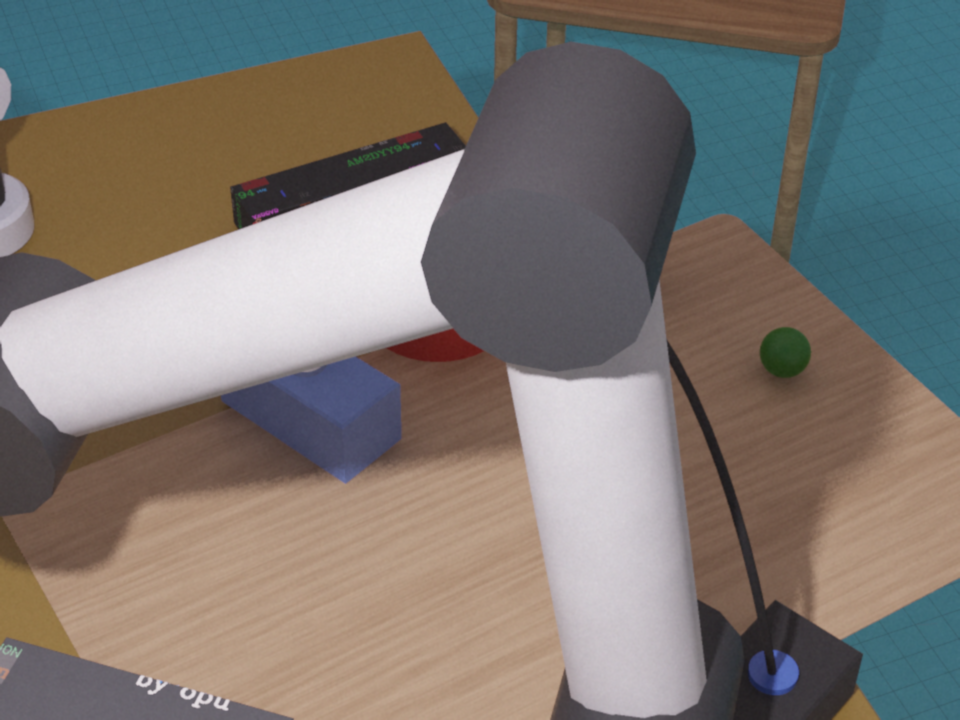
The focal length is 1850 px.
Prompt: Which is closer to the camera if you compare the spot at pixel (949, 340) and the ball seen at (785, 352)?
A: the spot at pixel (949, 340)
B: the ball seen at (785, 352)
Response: B

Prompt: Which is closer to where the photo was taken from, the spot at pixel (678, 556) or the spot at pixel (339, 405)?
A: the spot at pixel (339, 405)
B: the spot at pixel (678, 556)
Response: B

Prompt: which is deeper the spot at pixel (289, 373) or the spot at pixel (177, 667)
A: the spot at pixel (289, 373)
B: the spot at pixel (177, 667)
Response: B

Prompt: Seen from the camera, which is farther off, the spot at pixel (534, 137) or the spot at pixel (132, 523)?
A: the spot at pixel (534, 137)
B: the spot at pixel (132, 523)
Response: B

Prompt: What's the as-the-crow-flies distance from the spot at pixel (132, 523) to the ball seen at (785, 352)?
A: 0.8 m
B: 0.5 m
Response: B

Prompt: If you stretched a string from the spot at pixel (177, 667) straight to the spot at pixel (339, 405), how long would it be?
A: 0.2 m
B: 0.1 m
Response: A

